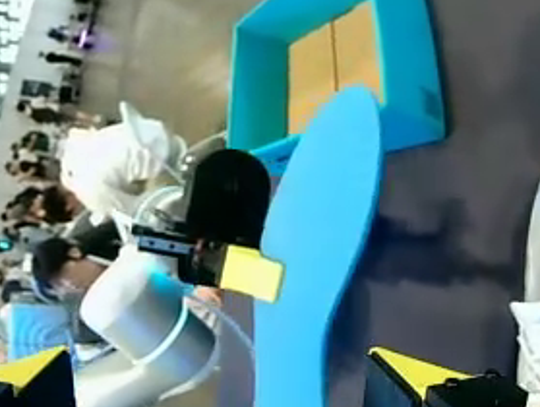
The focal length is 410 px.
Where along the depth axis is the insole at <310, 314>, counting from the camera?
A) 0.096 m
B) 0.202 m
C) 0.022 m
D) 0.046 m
B

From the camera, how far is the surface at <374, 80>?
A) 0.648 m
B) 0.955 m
A

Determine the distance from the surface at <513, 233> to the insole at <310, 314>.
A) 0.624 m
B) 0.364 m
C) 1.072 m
B

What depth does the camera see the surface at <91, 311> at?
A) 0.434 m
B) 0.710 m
A

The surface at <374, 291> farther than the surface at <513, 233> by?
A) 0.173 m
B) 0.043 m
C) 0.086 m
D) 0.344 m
A

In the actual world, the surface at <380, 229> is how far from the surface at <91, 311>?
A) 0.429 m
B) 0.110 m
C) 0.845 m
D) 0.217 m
A

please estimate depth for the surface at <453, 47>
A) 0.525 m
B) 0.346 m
A

